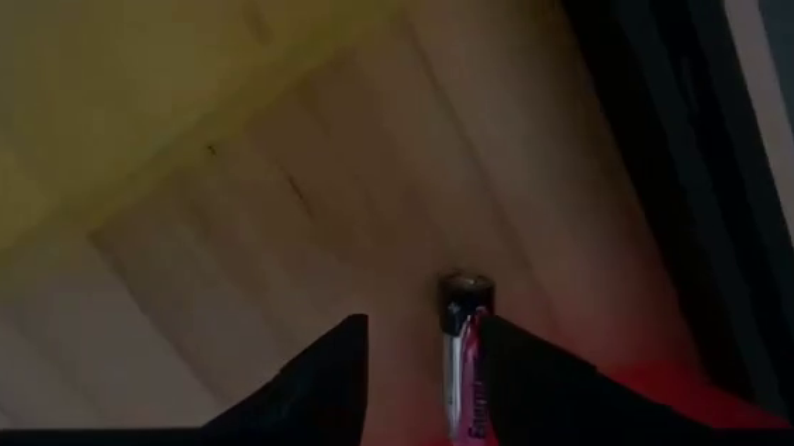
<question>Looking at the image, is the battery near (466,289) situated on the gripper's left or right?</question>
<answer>right</answer>
